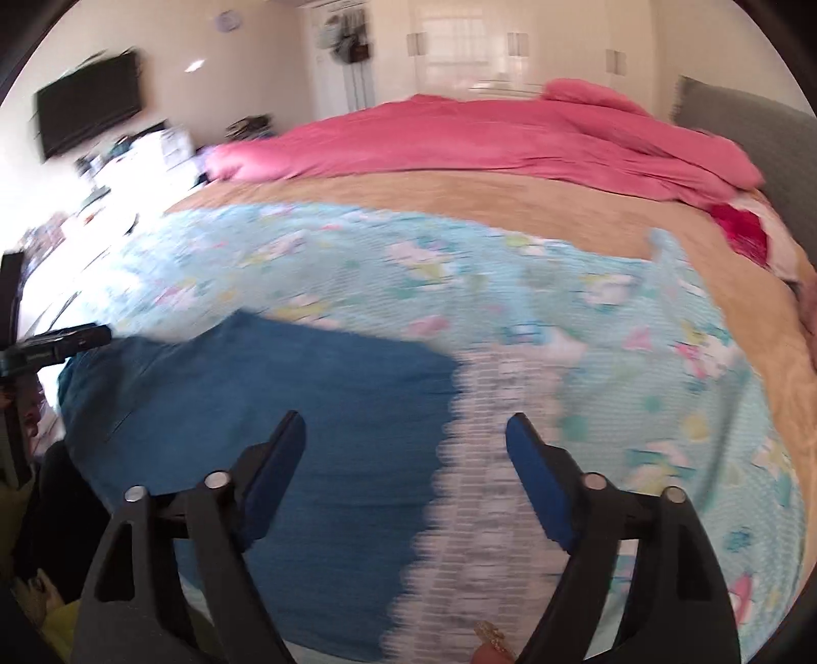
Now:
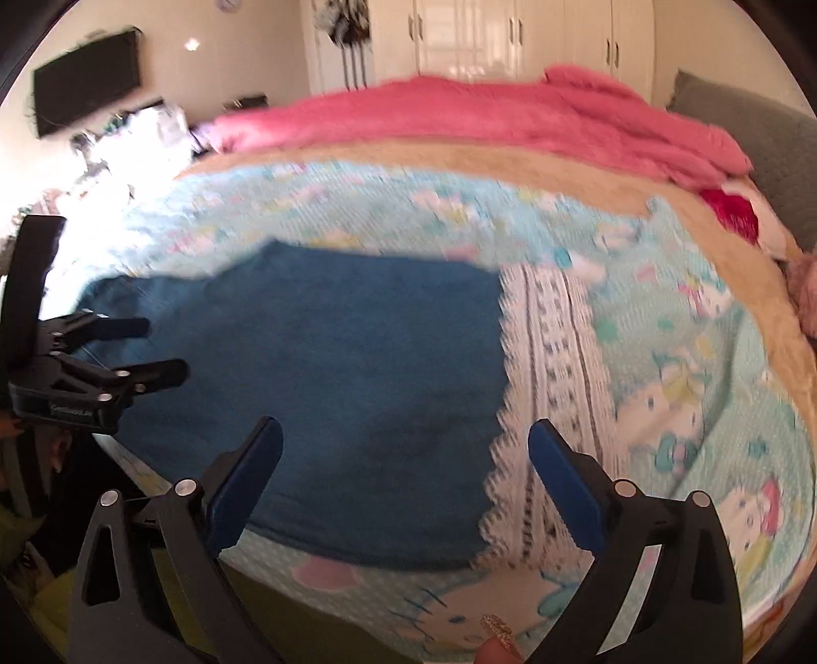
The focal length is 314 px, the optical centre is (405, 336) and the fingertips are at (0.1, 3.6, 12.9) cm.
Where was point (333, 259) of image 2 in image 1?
[293, 333]
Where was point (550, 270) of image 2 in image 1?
[517, 359]
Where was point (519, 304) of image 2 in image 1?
[470, 403]
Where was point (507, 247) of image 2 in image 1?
[479, 315]
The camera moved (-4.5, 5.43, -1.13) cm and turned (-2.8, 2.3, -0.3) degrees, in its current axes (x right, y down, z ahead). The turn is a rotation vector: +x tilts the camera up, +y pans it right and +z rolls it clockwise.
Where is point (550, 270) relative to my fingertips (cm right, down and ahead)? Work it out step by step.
In image 1: (517, 359)
Lens distortion: too large to triangulate
Depth ≈ 22.3 cm
Right of the camera ≈ 11.3 cm
Down from the camera ≈ -5.1 cm
From the fingertips = (right, down, depth) − fingertips = (11.3, -5.1, 22.3) − (0.1, 3.6, 12.9) = (11.2, -8.7, 9.4) cm
Between the fingers? no
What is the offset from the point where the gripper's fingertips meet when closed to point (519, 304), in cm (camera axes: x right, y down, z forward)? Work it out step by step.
In image 1: (470, 403)
Lens distortion: small
Corrected for the turn = (470, 403) rotated by (2.8, -2.3, 0.3) degrees = (456, 387)
Disparity in y = 387 − 304 = 83 px
Pixels from centre = 387 − 336 = 51 px
Depth = (focal length × move down − pixels from centre × move ahead) ÷ disparity = (314 × 5.43 − 51 × (-1.13)) ÷ 83 = (1705.02 − (-57.63)) ÷ 83 = 1762.65 ÷ 83 = 21.2 cm
Right of the camera ≈ 8.1 cm
Down from the camera ≈ -2.3 cm
From the fingertips = (right, down, depth) − fingertips = (8.1, -2.3, 21.2) − (0.1, 3.6, 12.9) = (8.0, -5.9, 8.3) cm
Between the fingers? no
